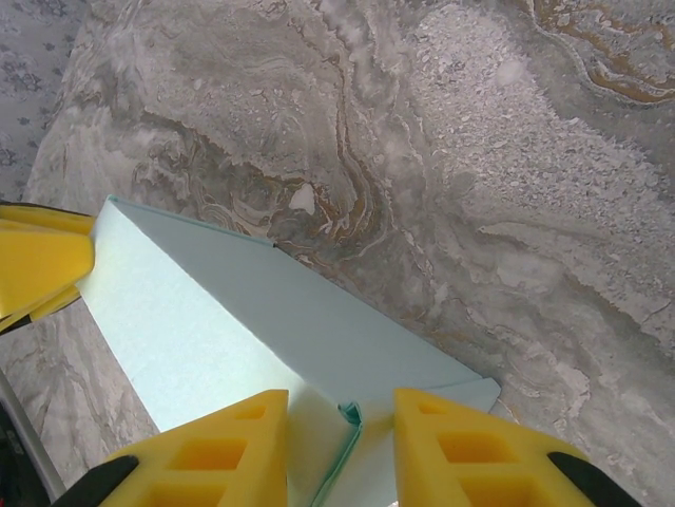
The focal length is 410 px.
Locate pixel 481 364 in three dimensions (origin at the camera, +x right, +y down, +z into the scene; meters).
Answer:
(0.059, 0.046, 0.170)

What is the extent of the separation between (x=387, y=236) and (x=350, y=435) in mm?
137

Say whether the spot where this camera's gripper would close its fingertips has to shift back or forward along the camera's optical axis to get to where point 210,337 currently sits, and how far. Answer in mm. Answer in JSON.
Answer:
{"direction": "forward", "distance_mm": 21}

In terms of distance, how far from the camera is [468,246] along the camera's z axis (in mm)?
183

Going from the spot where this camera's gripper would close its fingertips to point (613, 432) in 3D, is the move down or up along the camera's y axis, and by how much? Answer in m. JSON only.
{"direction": "down", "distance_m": 0.026}

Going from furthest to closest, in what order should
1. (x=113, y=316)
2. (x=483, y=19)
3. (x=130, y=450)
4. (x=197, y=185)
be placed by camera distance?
(x=197, y=185)
(x=483, y=19)
(x=113, y=316)
(x=130, y=450)

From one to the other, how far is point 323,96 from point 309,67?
0.030 m

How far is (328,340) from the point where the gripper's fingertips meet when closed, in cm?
3.3

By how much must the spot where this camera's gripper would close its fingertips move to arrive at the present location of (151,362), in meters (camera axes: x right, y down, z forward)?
(-0.060, -0.001, 0.035)

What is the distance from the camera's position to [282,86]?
282 mm

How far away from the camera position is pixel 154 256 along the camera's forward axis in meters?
0.143

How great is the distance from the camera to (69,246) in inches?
6.46

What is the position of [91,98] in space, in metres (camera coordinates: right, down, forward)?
(-0.297, -0.186, 0.490)

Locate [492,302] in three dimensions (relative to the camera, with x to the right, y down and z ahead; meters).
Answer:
(0.064, 0.020, 0.173)

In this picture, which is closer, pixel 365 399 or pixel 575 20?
pixel 365 399

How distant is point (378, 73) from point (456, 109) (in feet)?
0.191

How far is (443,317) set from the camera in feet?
0.604

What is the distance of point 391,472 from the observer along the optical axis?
10.4 centimetres

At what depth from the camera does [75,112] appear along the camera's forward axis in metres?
0.511

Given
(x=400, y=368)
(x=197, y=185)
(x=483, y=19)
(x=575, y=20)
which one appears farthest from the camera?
(x=197, y=185)

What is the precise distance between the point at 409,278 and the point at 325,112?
121 mm

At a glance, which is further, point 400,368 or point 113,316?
point 113,316

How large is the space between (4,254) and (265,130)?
0.175 m

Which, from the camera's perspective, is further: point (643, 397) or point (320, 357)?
point (643, 397)

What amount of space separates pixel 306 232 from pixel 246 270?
8.1 centimetres

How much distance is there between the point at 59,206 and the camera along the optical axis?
0.482m

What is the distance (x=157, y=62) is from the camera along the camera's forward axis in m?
0.403
